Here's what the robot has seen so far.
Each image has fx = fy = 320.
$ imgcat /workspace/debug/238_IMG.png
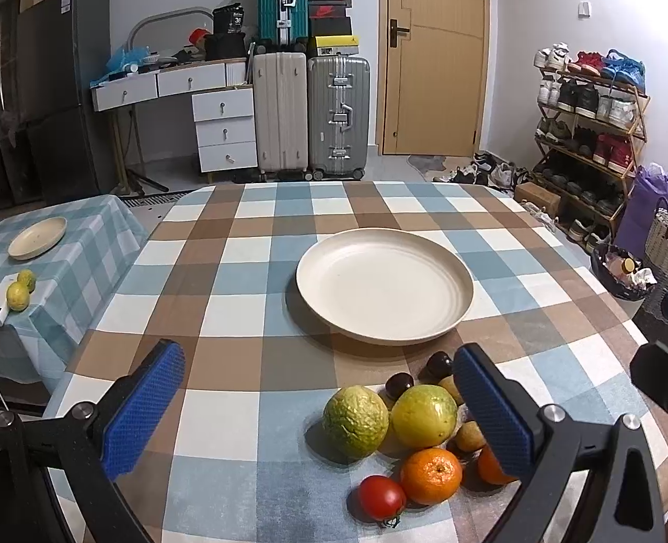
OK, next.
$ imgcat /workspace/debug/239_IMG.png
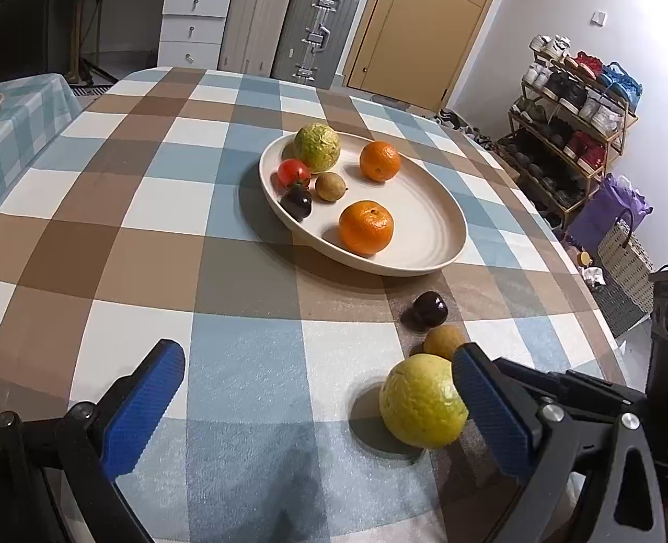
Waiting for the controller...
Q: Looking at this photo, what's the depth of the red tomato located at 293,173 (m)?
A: 0.29
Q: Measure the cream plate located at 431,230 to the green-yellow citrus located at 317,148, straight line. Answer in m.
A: 0.15
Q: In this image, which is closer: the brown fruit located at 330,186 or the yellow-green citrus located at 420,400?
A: yellow-green citrus
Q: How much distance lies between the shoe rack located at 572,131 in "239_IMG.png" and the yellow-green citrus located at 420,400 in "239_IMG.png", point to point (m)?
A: 2.09
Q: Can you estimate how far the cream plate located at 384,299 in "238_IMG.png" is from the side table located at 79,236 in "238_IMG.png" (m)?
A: 0.79
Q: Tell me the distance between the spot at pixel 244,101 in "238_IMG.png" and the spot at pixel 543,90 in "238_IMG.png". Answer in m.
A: 1.95
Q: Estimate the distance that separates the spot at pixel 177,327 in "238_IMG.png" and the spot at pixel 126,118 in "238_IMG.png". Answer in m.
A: 2.66
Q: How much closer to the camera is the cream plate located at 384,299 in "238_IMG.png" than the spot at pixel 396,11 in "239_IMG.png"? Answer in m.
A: 1.70
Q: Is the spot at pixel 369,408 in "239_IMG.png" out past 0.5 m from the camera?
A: No
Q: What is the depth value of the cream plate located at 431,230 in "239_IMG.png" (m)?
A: 0.34
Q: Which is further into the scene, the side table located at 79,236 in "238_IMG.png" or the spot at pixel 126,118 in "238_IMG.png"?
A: spot at pixel 126,118 in "238_IMG.png"
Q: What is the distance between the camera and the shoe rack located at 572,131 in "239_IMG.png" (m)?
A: 1.42
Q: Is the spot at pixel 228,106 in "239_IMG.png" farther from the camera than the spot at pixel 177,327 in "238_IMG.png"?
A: Yes
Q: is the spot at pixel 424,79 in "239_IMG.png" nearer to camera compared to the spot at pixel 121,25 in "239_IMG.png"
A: No
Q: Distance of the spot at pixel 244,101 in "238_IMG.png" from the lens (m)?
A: 1.67
